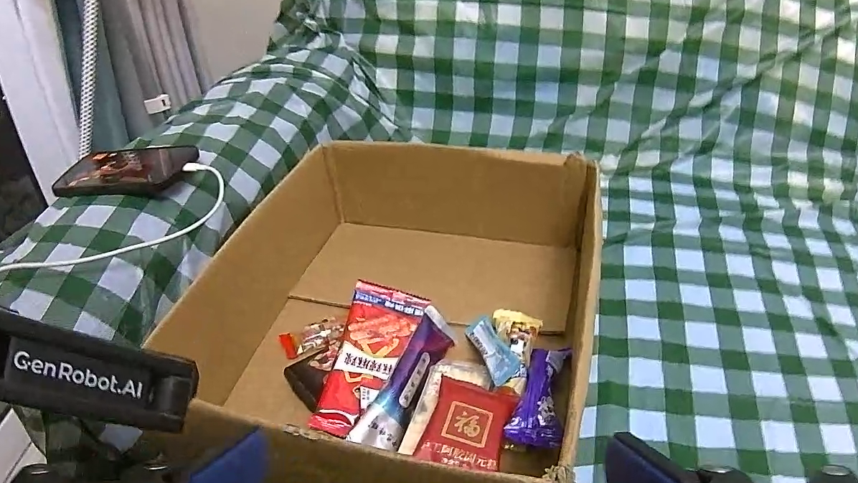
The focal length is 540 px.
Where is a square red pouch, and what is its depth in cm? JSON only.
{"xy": [468, 423], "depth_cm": 33.4}
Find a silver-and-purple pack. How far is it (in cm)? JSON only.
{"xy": [403, 384], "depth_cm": 38.5}
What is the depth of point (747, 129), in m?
0.64
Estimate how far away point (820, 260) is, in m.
0.51
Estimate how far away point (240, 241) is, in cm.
41.7
